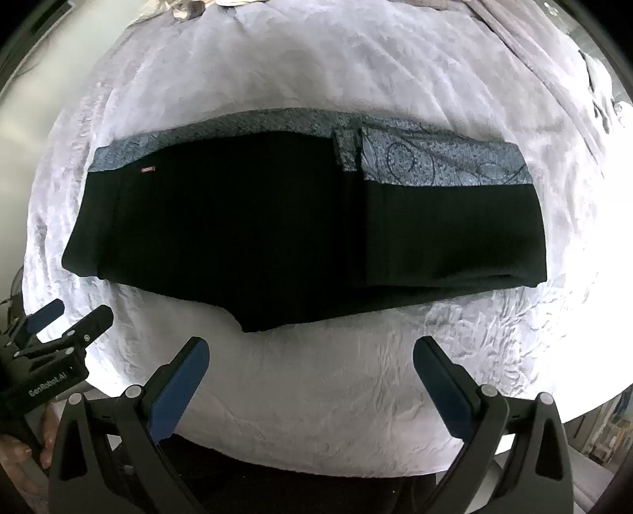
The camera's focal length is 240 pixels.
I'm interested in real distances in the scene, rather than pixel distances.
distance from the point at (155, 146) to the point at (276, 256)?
21cm

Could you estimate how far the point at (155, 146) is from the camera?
23cm

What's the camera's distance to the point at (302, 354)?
21cm

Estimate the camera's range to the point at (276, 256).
21cm

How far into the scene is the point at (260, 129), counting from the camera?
21cm

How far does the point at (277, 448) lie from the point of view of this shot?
20cm

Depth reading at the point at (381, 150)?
20cm

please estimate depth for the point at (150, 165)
22cm

